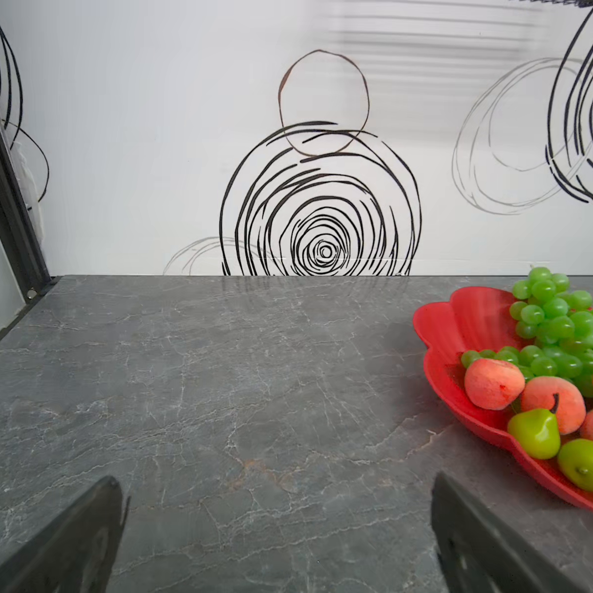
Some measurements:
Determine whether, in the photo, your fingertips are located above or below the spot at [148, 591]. Above
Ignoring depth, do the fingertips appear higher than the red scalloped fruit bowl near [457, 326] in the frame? No
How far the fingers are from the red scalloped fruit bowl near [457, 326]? Approx. 314 millimeters
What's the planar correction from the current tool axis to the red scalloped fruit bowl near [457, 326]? Right: 188 millimeters, then down: 91 millimeters
